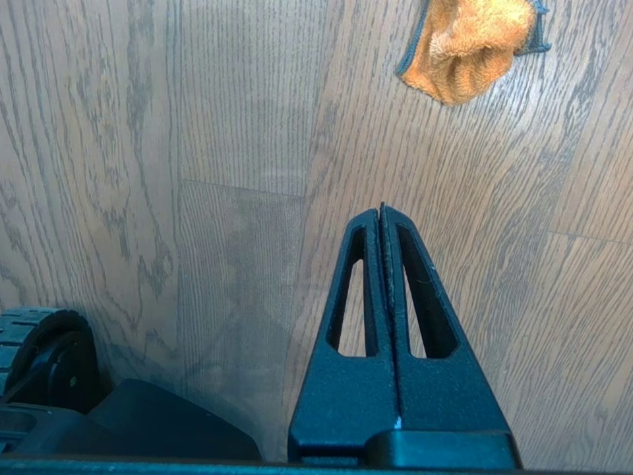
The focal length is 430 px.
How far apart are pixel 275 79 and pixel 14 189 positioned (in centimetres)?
29.9

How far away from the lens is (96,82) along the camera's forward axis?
1.349 feet

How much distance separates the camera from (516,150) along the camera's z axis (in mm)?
395

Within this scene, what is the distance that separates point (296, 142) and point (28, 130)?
267mm

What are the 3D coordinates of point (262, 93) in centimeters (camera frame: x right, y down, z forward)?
(-5.1, -13.6, 40.1)

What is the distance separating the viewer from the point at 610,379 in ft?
1.539

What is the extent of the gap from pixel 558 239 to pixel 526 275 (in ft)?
0.165

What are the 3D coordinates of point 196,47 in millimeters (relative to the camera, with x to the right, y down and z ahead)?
(-109, -174, 391)

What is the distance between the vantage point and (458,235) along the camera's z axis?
433mm

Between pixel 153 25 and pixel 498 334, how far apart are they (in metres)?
0.473

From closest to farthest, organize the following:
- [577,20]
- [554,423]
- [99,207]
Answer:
[577,20]
[99,207]
[554,423]

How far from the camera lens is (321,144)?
0.413m

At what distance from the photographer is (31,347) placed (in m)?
0.423

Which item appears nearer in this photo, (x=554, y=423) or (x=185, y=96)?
(x=185, y=96)

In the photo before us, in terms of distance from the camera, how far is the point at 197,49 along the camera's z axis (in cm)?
39.2

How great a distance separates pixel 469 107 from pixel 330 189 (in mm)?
153

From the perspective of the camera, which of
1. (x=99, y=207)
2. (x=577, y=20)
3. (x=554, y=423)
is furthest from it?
(x=554, y=423)

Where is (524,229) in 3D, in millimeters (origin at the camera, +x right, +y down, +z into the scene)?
(214, -9, 423)

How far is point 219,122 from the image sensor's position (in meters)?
0.414

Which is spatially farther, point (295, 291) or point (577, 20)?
point (295, 291)

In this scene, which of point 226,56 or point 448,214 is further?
point 448,214

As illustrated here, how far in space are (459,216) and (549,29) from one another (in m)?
0.184

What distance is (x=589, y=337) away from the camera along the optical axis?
17.87 inches
